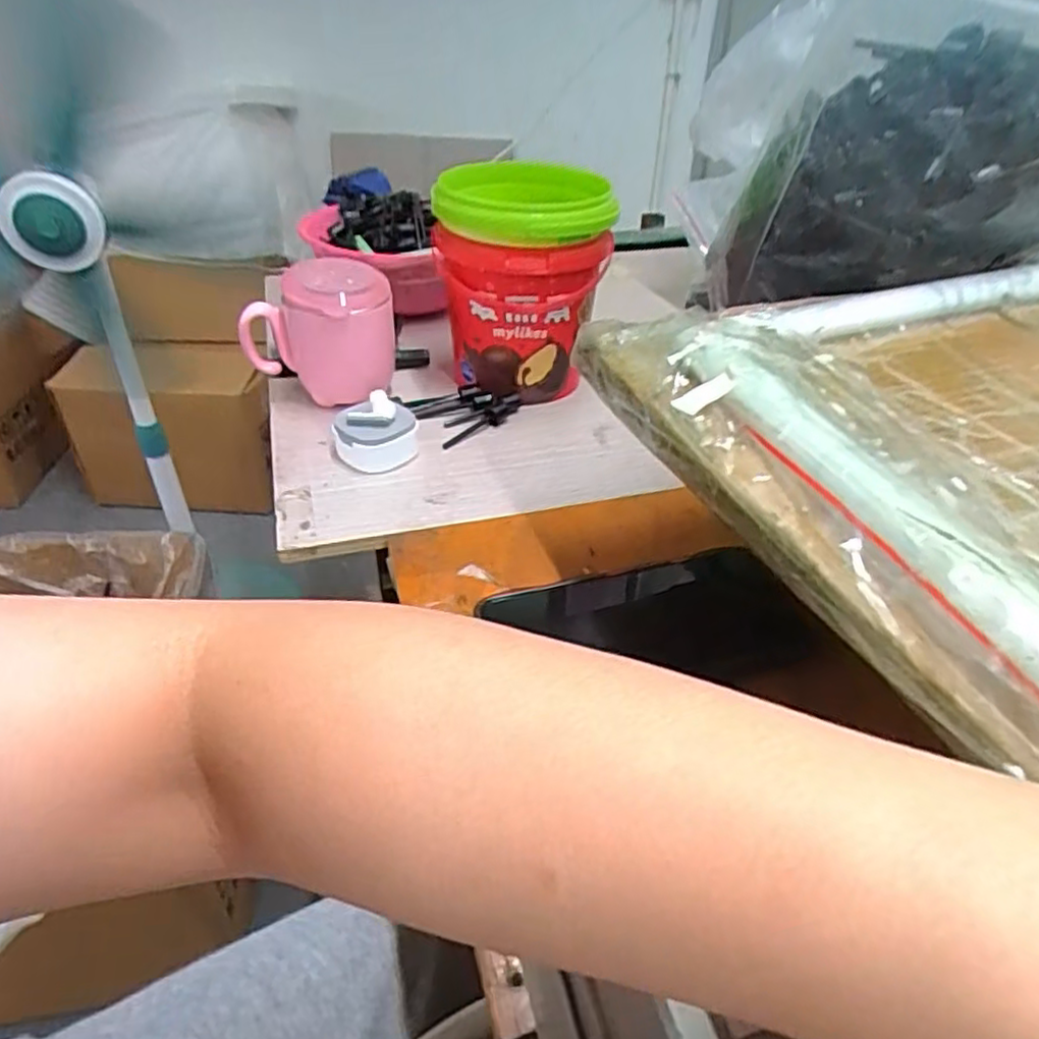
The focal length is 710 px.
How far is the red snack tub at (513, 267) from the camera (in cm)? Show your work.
Edges: (523, 160), (525, 404)
Real size ≈ 19.6 cm
Size in the image = √((525 - 523)² + (404 - 160)²) = 244 px
Depth = focal length · real size / size in the image = 710 · 19.6 / 244 = 57.0 cm
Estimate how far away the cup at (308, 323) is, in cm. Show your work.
Edges: (238, 332), (396, 333)
Real size ≈ 12.2 cm
Size in the image = √((396 - 238)² + (333 - 332)²) = 158 px
Depth = focal length · real size / size in the image = 710 · 12.2 / 158 = 54.8 cm
